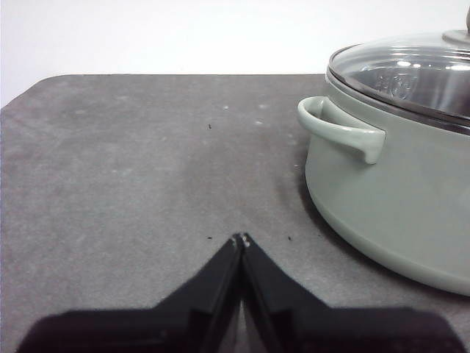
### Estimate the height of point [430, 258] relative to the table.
4.4 centimeters

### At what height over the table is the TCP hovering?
11.9 centimeters

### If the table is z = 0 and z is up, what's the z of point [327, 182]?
5.8 centimeters

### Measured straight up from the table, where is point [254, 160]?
0.0 centimeters

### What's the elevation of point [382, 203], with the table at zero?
7.1 centimeters

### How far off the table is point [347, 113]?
12.2 centimeters

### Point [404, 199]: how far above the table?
8.1 centimeters

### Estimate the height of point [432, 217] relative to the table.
7.6 centimeters

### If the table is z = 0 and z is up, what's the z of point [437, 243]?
5.8 centimeters

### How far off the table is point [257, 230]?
0.0 centimeters

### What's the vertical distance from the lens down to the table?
21.4 centimeters

